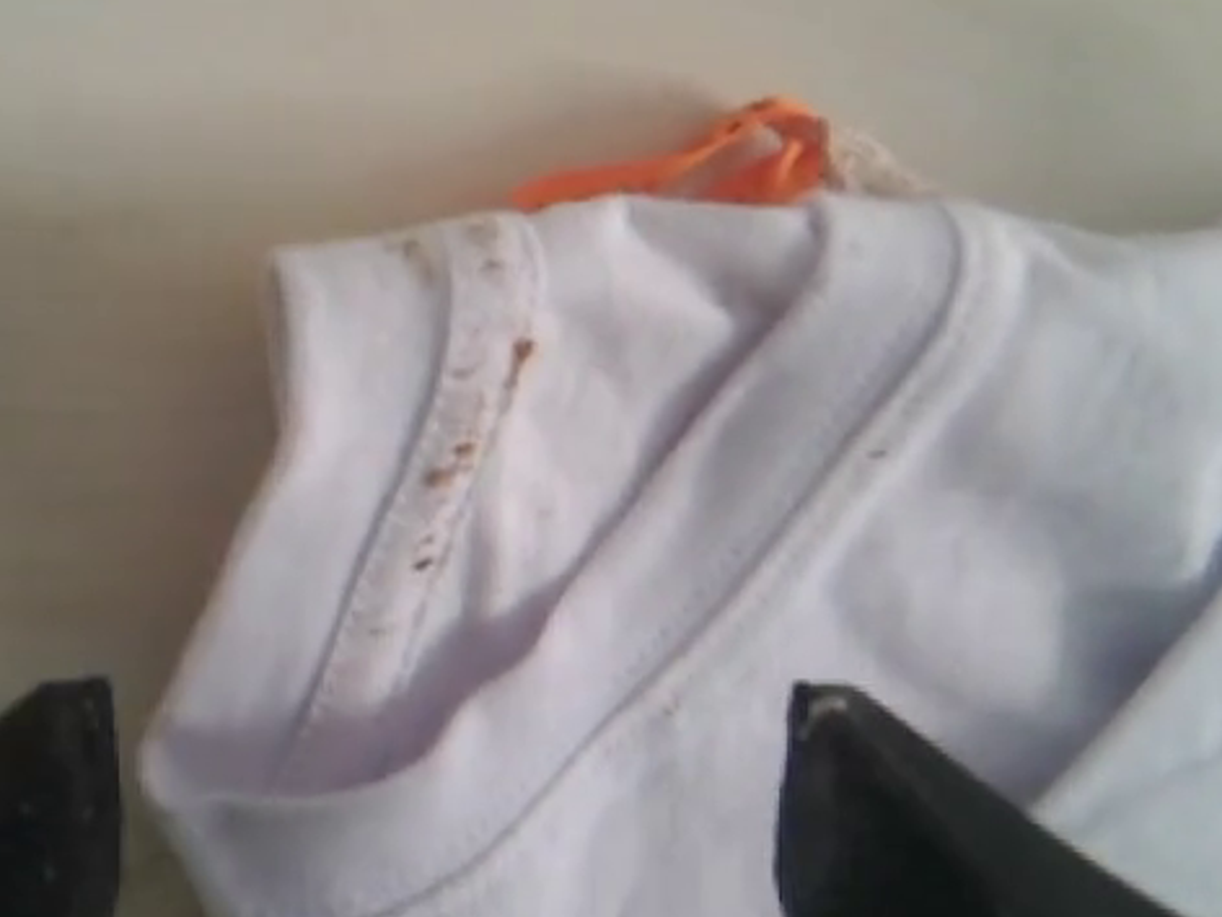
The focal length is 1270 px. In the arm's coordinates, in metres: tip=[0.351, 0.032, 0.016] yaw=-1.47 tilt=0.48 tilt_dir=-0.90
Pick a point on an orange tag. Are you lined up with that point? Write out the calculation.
Orange tag: at (780, 174)
Going straight down, the gripper lands at: (378, 704)
Offset right in the picture ≈ 0.054 m
Offset up in the picture ≈ 0.060 m
Picture right, in the arm's axes = (cos(yaw), sin(yaw)) = (cos(-1.47), sin(-1.47)) = (0.101, -0.995)
Picture up, in the arm's axes = (-sin(yaw), cos(yaw)) = (0.995, 0.101)
Move = offset right × picture right + offset up × picture up = 0.054 × (0.101, -0.995) + 0.060 × (0.995, 0.101) = (0.065, -0.048) m
New position = tip + move = (0.351, 0.032) + (0.065, -0.048) = (0.416, -0.016) m
Length of the move = √(0.065² + (-0.048)²) = 0.081 m
Lined up (within 0.02 m)? 0.081 ≥ 0.02, so no
